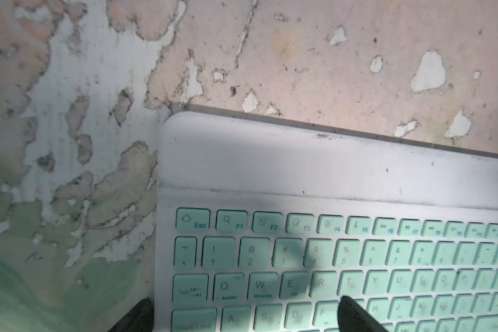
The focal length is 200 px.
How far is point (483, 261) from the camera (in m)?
0.130
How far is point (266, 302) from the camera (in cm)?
10.2
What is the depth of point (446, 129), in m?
0.108
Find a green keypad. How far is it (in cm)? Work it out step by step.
Position in the image: (299, 222)
Edge pixels: (286, 223), (314, 224)
Size in the image = √((314 − 286)² + (224 − 223)²) = 28 px
Real size ≈ 1.4 cm
Depth = focal length × real size ÷ size in the image = 200 × 1.4 ÷ 28 = 10.0 cm
